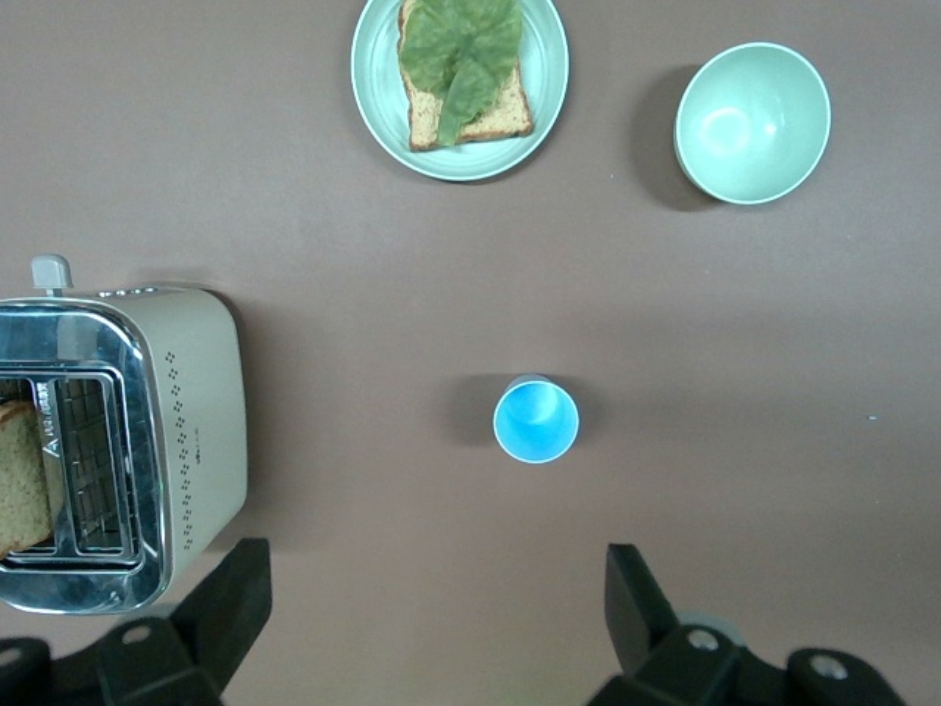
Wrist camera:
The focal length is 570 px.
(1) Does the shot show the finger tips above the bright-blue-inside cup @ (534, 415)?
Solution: No
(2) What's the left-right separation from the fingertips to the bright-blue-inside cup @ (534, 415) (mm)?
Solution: Right by 71 mm
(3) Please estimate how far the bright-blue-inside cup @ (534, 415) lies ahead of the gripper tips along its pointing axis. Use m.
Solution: 0.423 m
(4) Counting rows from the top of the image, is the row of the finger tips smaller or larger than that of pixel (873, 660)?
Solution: Smaller
